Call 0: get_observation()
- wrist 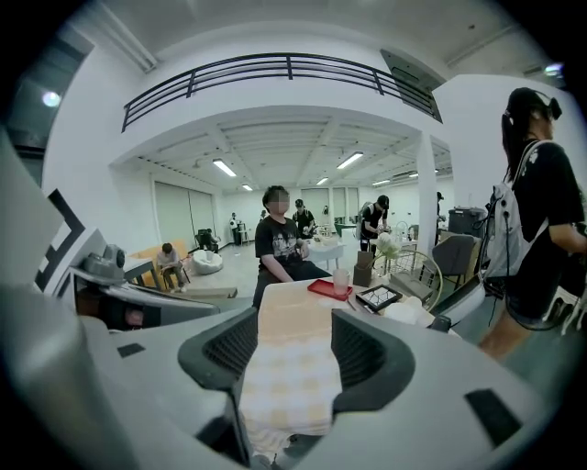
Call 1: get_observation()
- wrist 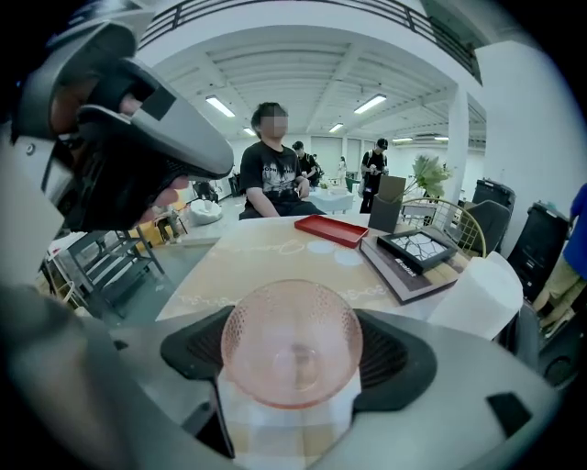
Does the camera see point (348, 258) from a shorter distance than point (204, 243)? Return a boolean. True
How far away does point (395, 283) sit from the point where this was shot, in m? 0.19
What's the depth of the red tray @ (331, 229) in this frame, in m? 0.39
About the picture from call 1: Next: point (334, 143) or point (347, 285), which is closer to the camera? point (347, 285)
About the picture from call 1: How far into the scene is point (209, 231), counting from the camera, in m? 2.64
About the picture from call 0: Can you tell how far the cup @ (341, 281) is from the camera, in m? 0.57
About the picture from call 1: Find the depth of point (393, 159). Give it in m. 4.38
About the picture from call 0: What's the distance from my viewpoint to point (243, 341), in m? 0.07
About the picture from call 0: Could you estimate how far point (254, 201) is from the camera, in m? 5.20
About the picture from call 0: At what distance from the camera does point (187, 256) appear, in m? 3.11
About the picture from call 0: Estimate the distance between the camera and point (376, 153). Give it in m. 3.17
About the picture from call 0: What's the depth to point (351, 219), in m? 5.14
